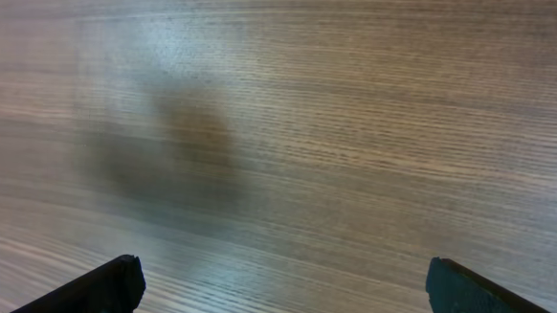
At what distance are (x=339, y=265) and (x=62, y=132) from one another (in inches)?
11.54

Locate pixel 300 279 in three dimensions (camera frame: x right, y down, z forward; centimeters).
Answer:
(1.9, 9.9, 25.0)

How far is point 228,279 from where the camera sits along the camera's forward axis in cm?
26.9

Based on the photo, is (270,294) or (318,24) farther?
(270,294)

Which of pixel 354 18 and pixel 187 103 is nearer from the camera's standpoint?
pixel 354 18

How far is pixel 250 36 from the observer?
24.9cm

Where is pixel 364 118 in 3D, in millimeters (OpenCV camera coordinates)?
(63, -28, 228)

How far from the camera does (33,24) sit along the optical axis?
12.35 inches

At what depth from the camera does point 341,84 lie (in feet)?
0.758

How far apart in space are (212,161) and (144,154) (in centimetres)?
6.9

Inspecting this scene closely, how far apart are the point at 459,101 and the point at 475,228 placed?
0.088 meters

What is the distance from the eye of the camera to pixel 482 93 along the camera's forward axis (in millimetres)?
204

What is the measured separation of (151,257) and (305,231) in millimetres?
151

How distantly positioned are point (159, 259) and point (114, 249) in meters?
0.051

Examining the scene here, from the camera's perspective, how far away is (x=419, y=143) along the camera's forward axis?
0.218 metres

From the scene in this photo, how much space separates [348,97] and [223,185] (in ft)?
0.410

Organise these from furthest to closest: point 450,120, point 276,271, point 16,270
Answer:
point 16,270 → point 276,271 → point 450,120

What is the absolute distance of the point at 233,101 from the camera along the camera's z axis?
0.257m

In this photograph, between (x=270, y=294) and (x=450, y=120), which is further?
(x=270, y=294)

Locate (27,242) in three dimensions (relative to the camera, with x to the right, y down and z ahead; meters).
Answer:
(-0.270, 0.093, 0.336)

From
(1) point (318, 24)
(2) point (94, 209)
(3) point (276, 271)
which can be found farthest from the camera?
(2) point (94, 209)

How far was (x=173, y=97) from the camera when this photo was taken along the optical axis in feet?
0.894

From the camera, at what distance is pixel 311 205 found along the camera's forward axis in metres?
0.244
